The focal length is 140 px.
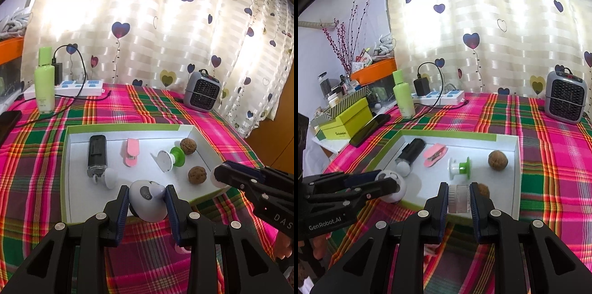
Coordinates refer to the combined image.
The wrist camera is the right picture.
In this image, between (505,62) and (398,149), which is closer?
(398,149)

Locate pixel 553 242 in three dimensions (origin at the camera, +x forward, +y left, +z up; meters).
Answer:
(0.042, -0.054, -0.048)

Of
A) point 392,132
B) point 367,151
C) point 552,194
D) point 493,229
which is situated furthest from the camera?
point 392,132

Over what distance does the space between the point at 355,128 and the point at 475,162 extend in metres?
0.450

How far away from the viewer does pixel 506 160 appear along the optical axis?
19.2 cm

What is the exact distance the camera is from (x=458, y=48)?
437 millimetres

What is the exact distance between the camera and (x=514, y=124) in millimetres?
297

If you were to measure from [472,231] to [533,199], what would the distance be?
9.3cm

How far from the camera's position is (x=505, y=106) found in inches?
14.83

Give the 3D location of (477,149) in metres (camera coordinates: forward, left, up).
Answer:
(0.251, -0.059, -0.004)

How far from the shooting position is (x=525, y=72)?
396 mm

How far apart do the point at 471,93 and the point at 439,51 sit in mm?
236

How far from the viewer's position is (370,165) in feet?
0.737

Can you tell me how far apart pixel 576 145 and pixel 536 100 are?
24.7 centimetres

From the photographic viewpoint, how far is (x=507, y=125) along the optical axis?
0.967 ft

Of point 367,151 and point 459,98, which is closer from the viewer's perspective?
point 367,151

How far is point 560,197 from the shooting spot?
0.140 metres
